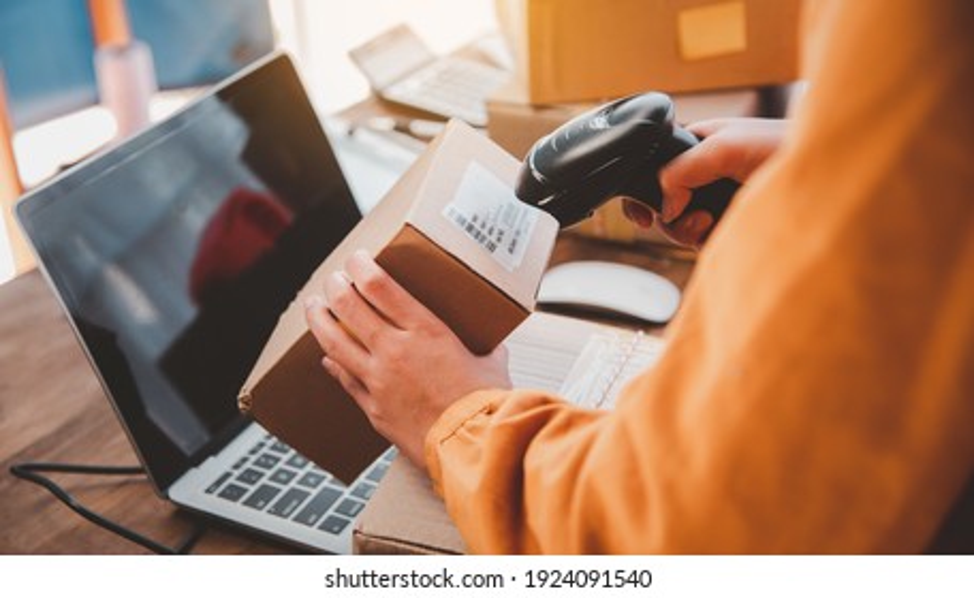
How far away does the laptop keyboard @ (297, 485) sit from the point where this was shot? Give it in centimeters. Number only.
92.1
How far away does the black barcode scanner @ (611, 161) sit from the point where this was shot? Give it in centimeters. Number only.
84.9
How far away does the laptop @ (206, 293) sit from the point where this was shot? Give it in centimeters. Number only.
96.7
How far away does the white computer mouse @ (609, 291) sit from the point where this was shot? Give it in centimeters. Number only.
108.9
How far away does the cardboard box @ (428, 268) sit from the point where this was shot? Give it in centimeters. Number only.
79.2
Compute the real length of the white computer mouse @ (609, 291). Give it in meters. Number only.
0.107
